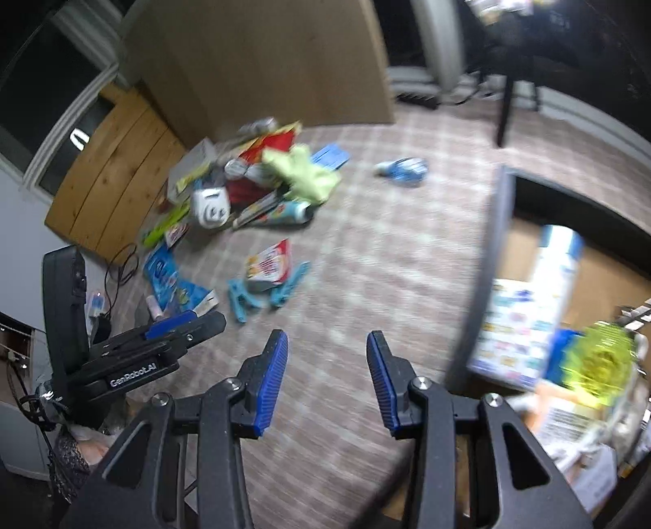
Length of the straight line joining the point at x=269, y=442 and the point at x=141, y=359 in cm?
About 15.7 centimeters
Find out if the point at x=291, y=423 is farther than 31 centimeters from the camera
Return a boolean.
False
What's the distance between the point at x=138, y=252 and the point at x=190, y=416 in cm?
About 54.7 centimeters
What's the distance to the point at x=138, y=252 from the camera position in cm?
About 44.9 centimeters
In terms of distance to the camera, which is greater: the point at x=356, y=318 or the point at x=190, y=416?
The point at x=356, y=318
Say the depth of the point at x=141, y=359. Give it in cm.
About 12.1 centimeters
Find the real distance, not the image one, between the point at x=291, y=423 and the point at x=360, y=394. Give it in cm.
About 7.5 centimeters
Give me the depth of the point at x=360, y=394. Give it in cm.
About 19.7 centimeters
